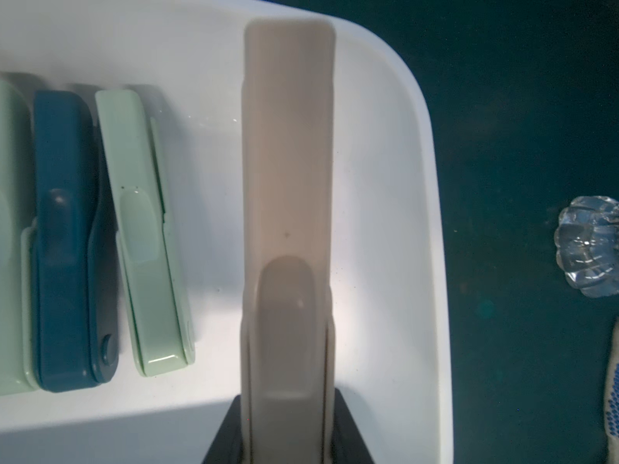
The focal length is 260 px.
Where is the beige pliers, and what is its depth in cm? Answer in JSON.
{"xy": [287, 181], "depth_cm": 6.0}
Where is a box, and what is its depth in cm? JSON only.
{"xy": [63, 241], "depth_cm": 11.9}
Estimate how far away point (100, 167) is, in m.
0.131
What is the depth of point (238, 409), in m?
0.082
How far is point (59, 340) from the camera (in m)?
0.117
